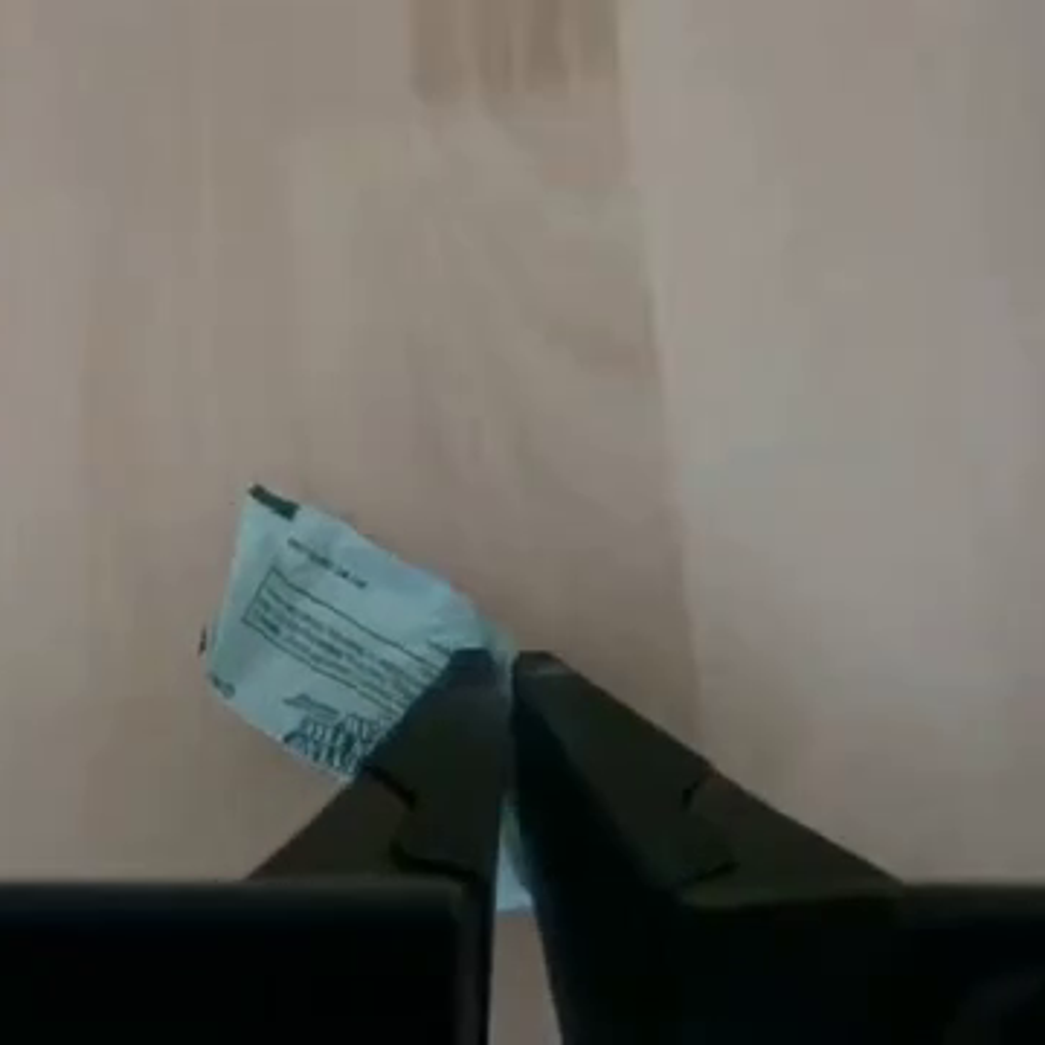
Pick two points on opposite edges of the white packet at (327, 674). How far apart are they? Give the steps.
Physical size: about 2.7 cm
Edges: (286, 745), (394, 559)
Size in the image = sqrt((394 - 286)^2 + (745 - 559)^2) = 215 px
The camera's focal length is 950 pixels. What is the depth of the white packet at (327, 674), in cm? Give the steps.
Distance from the camera = focal length * physical size / size in the image = 950 * 2.7 / 215 = 11.9 cm
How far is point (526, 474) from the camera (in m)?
0.12
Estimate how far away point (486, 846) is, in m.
0.06
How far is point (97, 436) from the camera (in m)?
0.14
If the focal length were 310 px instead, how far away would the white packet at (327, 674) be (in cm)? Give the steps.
Distance from the camera = focal length * physical size / size in the image = 310 * 2.7 / 215 = 3.9 cm
